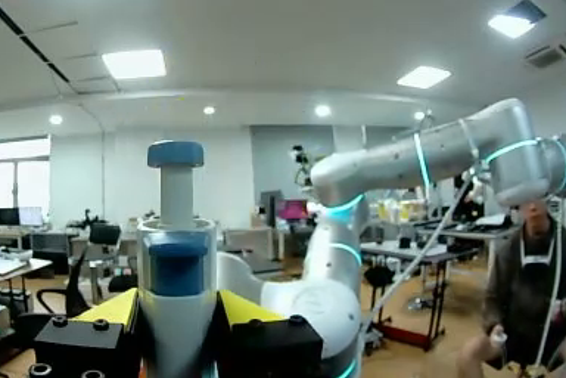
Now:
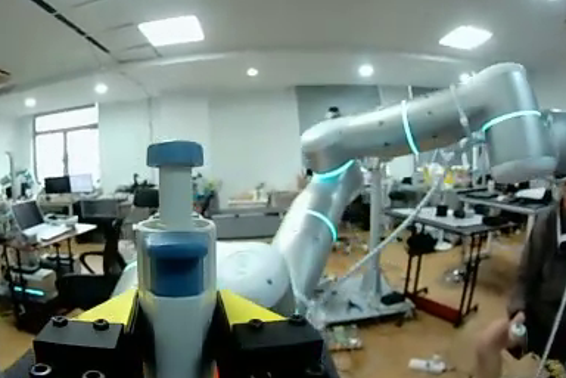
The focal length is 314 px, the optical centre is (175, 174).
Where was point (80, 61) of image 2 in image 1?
[38, 88]
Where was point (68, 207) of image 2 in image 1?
[17, 240]
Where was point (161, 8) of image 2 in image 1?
[128, 39]
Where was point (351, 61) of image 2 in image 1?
[308, 101]
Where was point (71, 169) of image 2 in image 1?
[20, 201]
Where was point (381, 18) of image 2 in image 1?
[343, 59]
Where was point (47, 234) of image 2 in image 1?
[2, 268]
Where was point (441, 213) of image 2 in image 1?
[404, 245]
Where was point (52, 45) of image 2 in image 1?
[13, 68]
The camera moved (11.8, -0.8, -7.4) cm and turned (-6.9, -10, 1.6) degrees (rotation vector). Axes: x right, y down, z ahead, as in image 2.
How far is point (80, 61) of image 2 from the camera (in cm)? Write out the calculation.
In image 1: (38, 88)
Lens distortion: too large to triangulate
Estimated depth ≈ 374.5 cm
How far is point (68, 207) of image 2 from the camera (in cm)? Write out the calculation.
In image 1: (17, 240)
Lens distortion: too large to triangulate
Estimated depth ≈ 549.7 cm
